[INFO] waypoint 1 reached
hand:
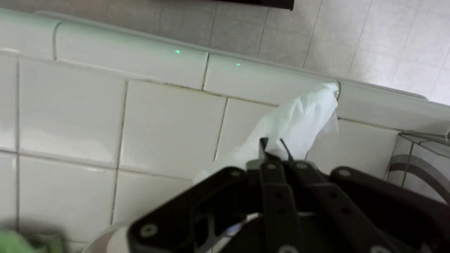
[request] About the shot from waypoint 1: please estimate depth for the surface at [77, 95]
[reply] 28.5cm
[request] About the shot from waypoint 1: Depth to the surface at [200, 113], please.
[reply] 29.9cm
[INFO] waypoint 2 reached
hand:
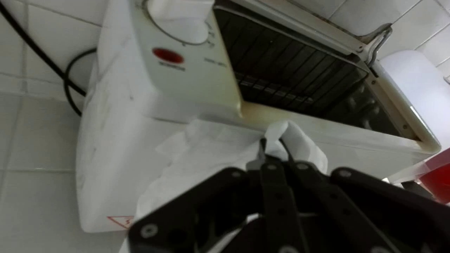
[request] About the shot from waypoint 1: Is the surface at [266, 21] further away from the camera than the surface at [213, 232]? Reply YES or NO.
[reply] YES
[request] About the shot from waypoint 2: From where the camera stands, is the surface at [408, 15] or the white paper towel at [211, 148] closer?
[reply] the white paper towel at [211, 148]
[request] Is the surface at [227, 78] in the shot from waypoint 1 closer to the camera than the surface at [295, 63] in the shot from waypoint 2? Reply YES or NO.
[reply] YES
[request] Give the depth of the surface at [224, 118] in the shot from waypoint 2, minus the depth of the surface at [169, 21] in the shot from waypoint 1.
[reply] -102.7cm
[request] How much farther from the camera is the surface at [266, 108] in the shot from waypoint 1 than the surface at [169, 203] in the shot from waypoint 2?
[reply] 20.2cm
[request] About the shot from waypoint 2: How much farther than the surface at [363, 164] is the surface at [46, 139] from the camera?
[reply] 6.6cm
